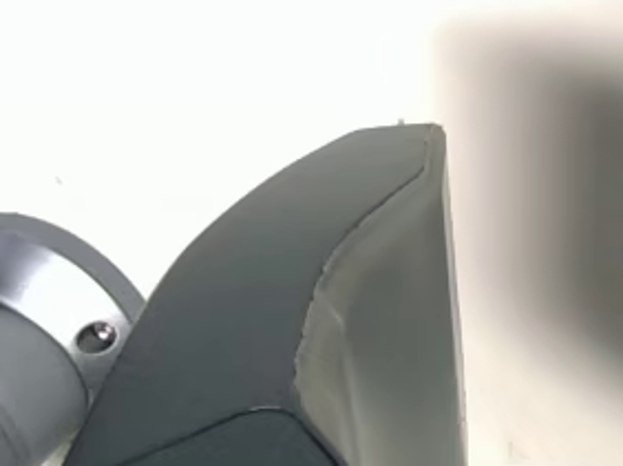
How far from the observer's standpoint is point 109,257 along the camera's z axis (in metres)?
0.321

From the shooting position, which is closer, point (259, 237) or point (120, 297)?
point (259, 237)

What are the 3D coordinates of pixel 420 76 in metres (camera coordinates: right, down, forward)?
(0.030, -0.043, 0.233)

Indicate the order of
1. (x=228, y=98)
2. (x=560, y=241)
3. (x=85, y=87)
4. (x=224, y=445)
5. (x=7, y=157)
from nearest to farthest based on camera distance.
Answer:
(x=224, y=445) < (x=560, y=241) < (x=228, y=98) < (x=85, y=87) < (x=7, y=157)

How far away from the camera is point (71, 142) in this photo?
0.984 feet

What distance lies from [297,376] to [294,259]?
0.62 inches

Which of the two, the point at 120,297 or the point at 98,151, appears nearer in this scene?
the point at 98,151

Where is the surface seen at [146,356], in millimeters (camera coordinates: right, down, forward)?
(-15, 12, 84)

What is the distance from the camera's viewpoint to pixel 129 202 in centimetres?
30.3

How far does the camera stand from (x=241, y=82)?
10.20 inches

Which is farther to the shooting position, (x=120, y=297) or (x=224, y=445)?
(x=120, y=297)

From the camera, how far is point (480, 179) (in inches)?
9.48

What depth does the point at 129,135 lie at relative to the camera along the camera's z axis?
0.944 feet

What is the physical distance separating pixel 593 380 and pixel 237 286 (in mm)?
199

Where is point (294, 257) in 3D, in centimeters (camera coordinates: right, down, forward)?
(-0.1, 0.2, 9.1)

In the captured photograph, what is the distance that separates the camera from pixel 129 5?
26.2 cm

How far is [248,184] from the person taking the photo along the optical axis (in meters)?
0.277

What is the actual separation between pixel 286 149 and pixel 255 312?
0.182m

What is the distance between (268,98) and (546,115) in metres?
0.083

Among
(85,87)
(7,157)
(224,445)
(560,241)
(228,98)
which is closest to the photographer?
(224,445)

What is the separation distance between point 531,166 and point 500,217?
0.064ft

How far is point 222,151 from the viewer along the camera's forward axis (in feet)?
0.901

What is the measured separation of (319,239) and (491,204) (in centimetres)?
16.0
